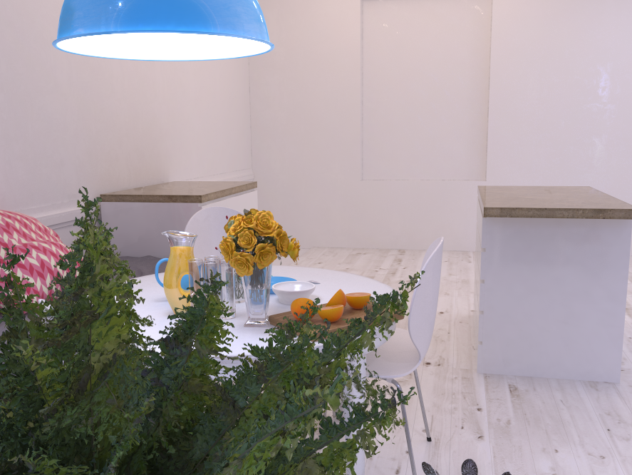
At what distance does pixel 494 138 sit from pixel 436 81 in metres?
0.80

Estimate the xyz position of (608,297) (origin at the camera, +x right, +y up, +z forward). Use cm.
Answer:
(136, -28, 295)

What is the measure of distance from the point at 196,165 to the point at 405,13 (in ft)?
8.65

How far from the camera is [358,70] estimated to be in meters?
6.28

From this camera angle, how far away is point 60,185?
3467 mm

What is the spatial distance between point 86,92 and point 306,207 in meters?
3.21

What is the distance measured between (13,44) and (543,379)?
3.05 meters

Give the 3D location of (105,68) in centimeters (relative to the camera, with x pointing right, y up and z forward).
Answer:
(-130, 104, 389)

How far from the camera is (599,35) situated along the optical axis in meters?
5.76

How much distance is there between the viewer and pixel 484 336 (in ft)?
10.2

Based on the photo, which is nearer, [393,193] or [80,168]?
[80,168]

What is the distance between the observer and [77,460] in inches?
16.1

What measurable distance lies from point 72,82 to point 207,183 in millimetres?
1207

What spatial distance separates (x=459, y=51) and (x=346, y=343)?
6.13 metres

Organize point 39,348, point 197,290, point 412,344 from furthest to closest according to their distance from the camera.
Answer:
point 412,344 > point 197,290 > point 39,348

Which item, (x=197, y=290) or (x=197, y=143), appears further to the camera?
(x=197, y=143)

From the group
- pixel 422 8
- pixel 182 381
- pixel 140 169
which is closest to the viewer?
pixel 182 381

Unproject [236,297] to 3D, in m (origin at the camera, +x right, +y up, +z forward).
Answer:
(-0.26, -0.20, 2.10)

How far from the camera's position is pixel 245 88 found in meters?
6.42

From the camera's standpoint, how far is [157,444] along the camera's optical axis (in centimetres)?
43

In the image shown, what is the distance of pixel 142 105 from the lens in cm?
436

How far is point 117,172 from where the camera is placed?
406cm

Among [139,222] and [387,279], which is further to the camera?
[387,279]
